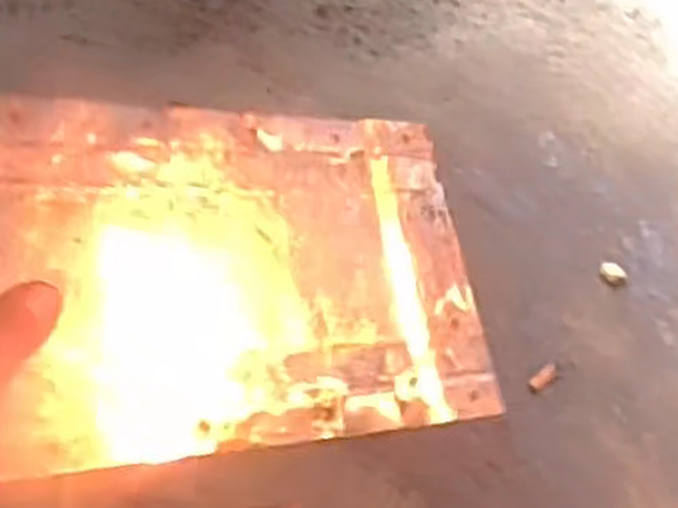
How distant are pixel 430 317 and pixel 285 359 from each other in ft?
0.272

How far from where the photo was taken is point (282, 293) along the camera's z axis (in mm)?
469

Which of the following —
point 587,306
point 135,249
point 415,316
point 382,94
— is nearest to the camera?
point 135,249

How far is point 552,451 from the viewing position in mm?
950

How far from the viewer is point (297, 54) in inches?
48.18

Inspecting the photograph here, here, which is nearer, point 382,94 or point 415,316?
point 415,316

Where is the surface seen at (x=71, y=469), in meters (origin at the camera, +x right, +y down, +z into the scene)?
(-0.101, 0.081, 0.388)

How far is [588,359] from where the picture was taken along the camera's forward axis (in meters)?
0.994

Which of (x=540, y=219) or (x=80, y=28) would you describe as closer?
(x=540, y=219)

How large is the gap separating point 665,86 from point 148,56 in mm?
622

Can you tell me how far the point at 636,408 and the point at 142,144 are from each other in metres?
0.665

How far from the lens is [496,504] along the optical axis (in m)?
0.927

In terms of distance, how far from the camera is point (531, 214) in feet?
3.536

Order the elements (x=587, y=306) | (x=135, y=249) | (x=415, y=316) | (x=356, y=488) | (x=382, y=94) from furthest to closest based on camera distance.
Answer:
1. (x=382, y=94)
2. (x=587, y=306)
3. (x=356, y=488)
4. (x=415, y=316)
5. (x=135, y=249)

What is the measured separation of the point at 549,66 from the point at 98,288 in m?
0.871

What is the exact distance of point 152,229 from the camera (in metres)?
0.450

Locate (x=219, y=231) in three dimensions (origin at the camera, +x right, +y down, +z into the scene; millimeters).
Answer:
(-55, -10, 466)

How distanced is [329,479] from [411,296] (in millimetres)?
471

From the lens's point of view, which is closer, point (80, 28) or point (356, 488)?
point (356, 488)

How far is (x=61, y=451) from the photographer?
1.275 ft

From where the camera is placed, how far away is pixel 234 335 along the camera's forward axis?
45.0cm

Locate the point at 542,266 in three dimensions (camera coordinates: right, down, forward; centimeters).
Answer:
(21.3, 1.3, 104.7)

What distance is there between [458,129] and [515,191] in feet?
0.357
